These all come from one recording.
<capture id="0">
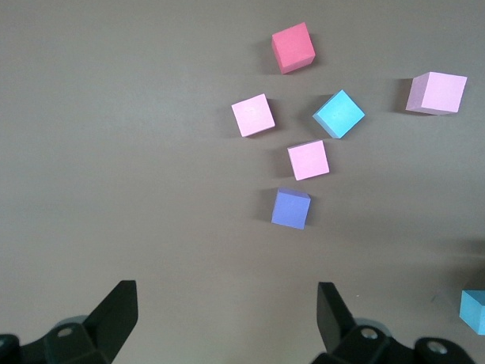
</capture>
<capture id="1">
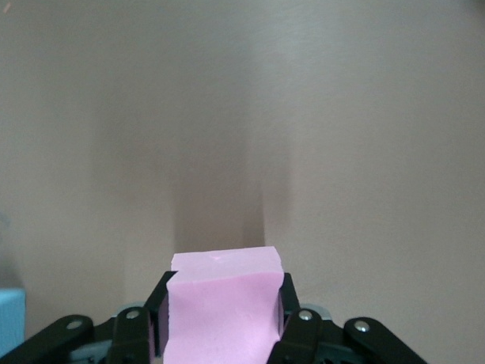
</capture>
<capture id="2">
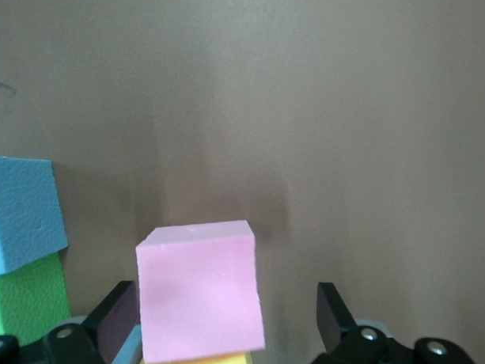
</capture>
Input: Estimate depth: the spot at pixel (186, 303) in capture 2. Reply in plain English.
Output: 15.3 centimeters or so.
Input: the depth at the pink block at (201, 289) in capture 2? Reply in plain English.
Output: That's 15.3 centimeters.
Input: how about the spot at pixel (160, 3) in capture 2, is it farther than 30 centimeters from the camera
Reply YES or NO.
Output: NO
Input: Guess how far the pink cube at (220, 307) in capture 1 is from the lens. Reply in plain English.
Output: The camera is 14.5 centimeters from the pink cube at (220, 307) in capture 1.
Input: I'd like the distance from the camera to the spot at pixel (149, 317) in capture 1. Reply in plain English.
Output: Its depth is about 11.6 centimeters.
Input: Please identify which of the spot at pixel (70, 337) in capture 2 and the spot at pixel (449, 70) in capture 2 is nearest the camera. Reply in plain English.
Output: The spot at pixel (70, 337) in capture 2 is closer to the camera.
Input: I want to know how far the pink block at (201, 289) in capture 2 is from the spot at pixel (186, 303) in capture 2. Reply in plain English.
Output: My estimate is 1.0 centimeters.
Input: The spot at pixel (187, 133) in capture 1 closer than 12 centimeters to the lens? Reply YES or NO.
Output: NO
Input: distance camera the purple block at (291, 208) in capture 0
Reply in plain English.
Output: Roughly 57.0 centimeters from the viewpoint.
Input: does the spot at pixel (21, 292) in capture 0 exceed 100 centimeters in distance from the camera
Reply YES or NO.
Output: NO
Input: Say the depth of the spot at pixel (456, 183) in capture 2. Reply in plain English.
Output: Approximately 22.3 centimeters.
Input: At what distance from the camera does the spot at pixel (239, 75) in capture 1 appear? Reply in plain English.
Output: Looks like 23.1 centimeters.
